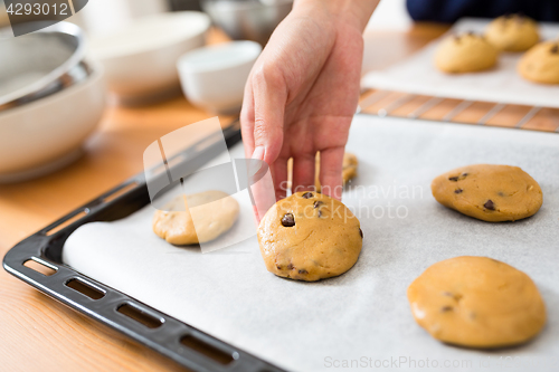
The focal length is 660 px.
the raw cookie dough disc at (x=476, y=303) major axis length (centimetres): 7
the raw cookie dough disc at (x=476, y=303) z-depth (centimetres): 35
